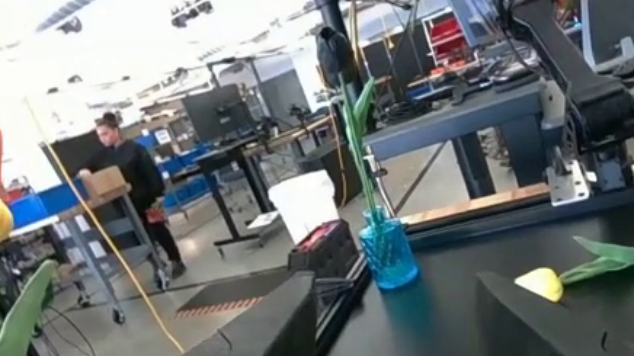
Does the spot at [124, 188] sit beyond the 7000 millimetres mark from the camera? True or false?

False.

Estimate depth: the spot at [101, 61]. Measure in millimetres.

5447 millimetres.

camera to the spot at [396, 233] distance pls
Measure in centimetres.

63.4 centimetres.

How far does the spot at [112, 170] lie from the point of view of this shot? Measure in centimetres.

409.8 centimetres.

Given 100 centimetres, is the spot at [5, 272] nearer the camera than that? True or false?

False.

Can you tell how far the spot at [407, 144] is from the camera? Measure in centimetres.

108.1 centimetres.

